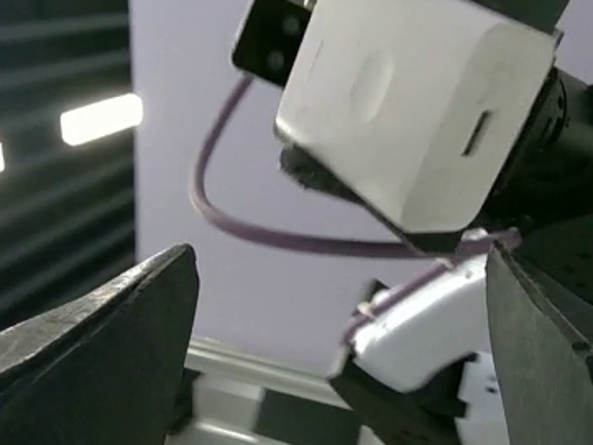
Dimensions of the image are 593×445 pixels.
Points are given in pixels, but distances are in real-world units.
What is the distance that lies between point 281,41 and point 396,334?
234 millimetres

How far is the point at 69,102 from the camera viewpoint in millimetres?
3887

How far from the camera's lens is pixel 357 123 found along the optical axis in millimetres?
167

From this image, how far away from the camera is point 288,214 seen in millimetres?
880

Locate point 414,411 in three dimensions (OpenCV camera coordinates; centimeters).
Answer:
(9.7, 15.3, 52.9)

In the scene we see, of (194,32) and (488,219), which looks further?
(194,32)

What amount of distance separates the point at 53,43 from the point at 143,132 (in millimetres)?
3008

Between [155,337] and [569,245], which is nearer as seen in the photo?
[155,337]

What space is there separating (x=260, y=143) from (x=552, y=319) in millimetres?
779

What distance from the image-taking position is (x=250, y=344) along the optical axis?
0.967 m

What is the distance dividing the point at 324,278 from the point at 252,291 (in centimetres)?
11.8

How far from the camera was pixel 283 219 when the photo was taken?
88.5cm

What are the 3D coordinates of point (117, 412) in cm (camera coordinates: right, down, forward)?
(-2.8, 3.0, 10.6)

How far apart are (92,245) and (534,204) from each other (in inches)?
176.00

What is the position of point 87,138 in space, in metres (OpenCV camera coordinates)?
(-1.285, -0.525, 4.118)

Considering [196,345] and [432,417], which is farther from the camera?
[196,345]

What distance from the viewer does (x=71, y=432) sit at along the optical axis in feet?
0.298

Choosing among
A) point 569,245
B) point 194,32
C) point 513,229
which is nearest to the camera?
point 569,245

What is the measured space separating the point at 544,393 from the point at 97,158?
439.0 centimetres

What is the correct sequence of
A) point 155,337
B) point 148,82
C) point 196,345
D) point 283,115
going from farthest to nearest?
point 196,345 > point 148,82 > point 283,115 > point 155,337

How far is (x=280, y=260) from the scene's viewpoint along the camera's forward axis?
2.926 ft

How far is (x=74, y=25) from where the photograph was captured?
3693mm

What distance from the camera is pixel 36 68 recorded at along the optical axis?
3563 millimetres
